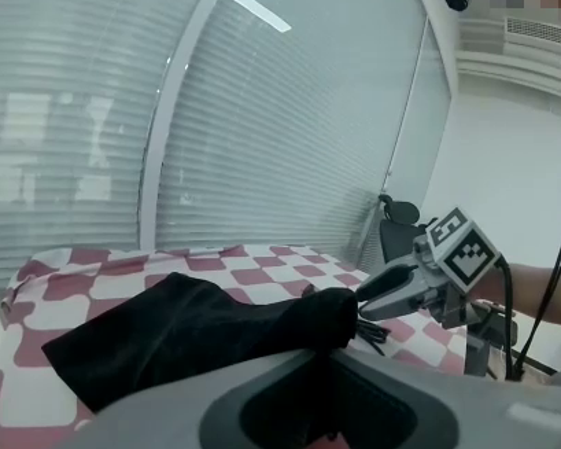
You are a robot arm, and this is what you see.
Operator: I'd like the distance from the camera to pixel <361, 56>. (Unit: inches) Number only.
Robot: 26.6
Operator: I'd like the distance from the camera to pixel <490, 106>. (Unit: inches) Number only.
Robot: 52.6
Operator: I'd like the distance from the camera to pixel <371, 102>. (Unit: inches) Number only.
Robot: 31.5
